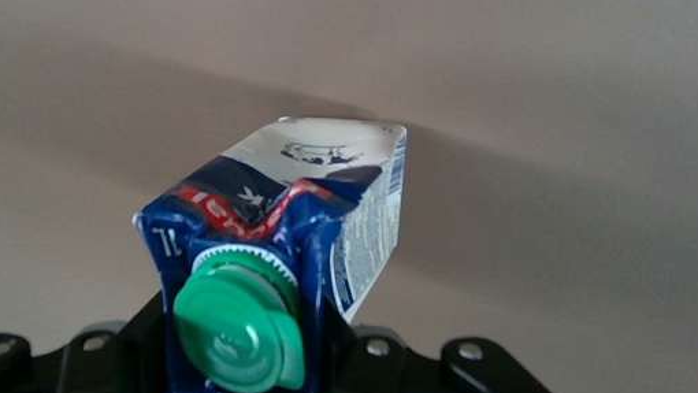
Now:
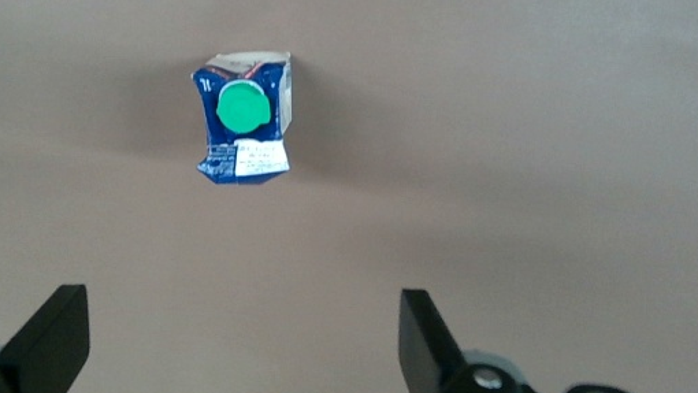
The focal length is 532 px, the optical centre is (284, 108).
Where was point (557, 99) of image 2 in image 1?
out of view
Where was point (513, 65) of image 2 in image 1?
out of view
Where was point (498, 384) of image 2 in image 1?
on the gripper
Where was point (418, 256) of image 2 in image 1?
out of view
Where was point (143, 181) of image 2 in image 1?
hidden
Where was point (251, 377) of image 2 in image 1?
out of view
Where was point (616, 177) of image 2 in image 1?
out of view
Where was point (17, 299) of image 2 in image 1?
hidden
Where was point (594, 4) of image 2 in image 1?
out of view
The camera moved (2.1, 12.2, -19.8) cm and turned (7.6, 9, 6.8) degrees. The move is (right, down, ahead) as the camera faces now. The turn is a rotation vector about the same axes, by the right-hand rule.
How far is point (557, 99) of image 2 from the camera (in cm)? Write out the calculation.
Same point in image 1: out of view, so can't triangulate
Estimated depth ≈ 53.8 cm
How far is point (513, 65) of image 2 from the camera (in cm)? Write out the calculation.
Same point in image 1: out of view, so can't triangulate
Estimated depth ≈ 53.3 cm
